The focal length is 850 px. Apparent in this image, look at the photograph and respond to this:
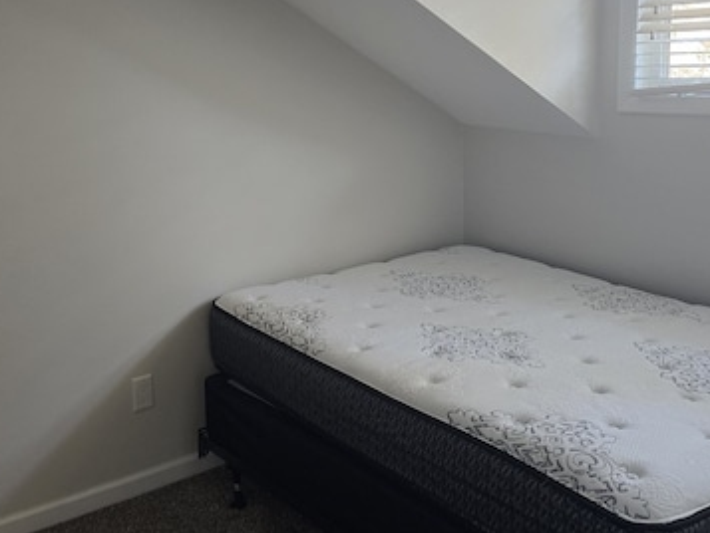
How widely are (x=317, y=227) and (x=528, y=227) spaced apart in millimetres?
808

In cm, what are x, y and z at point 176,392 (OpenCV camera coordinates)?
(-58, 40, 275)

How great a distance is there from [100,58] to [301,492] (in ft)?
4.41

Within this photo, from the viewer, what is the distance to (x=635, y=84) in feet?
8.98

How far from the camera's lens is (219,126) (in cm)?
267

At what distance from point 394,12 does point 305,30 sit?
0.50 meters

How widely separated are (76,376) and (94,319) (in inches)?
7.0

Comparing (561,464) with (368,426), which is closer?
(561,464)

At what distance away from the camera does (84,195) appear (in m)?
2.44

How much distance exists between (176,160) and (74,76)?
40cm

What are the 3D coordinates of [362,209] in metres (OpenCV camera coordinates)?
(0.03, -0.21, 3.12)

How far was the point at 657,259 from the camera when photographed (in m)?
2.78

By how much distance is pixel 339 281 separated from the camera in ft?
9.40

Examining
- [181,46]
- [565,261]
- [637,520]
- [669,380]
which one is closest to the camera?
[637,520]

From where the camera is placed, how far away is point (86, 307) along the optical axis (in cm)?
251

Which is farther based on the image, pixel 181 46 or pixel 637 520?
pixel 181 46

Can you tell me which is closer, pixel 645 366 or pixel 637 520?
pixel 637 520

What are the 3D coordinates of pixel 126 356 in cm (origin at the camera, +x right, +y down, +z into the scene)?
(-71, 28, 262)

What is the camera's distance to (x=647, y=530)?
4.97 feet

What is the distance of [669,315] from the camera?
2518 millimetres

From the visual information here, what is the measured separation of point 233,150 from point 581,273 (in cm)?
129

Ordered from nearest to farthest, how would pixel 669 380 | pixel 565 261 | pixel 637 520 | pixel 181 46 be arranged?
1. pixel 637 520
2. pixel 669 380
3. pixel 181 46
4. pixel 565 261

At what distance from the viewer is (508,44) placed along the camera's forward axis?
2509mm
